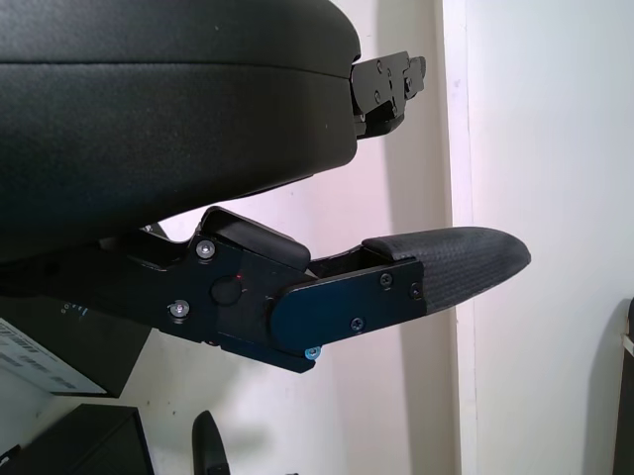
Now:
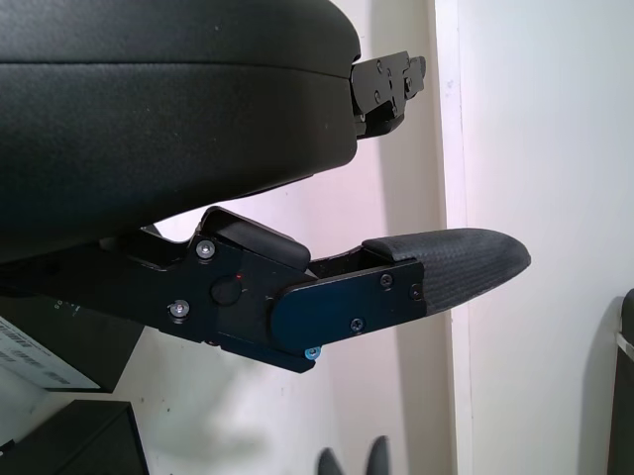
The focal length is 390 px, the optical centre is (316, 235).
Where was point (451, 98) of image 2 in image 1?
[458, 97]
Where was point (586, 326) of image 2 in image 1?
[593, 327]
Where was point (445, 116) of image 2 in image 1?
[451, 115]
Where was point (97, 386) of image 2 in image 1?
[103, 391]
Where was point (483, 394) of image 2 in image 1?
[488, 395]
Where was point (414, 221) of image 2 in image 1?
[419, 221]
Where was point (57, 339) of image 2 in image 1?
[64, 344]
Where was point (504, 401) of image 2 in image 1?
[509, 402]
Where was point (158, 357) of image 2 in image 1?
[163, 359]
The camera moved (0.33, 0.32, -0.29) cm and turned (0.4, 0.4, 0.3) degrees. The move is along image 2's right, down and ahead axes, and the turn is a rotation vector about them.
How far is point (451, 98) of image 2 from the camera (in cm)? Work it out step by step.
Match in image 1: (458, 97)
Lens distortion: small
Corrected for the turn = (458, 97) rotated by (-0.4, -0.4, -0.3) degrees = (454, 100)
Disparity in x = 454 - 451 = 3 px, too small to triangulate
Depth by eye ≈ 54.5 cm
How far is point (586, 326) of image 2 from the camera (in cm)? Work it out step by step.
Match in image 1: (593, 327)
Lens distortion: small
Corrected for the turn = (593, 327) rotated by (-0.4, -0.4, -0.3) degrees = (590, 328)
Disparity in x = 590 - 586 = 4 px, too small to triangulate
Depth by eye ≈ 59.9 cm
